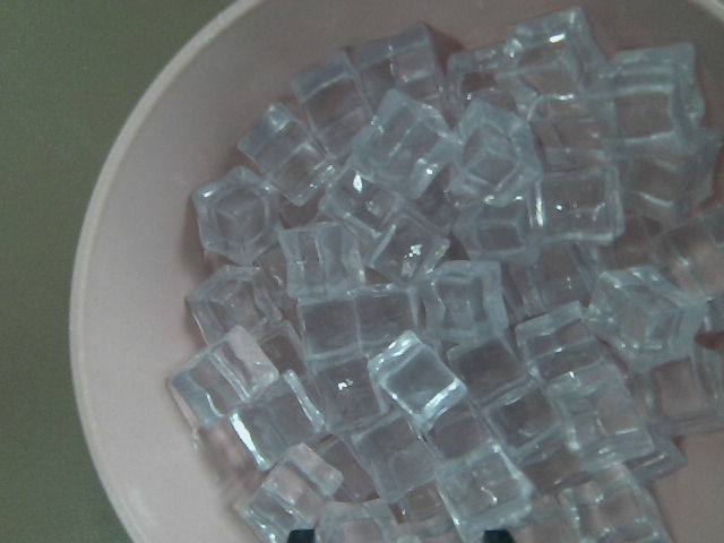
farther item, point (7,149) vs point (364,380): Point (7,149).
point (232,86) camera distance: 15.1 cm.
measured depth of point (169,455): 16.1 cm.
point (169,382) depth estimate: 16.7 cm.
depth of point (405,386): 16.9 cm.
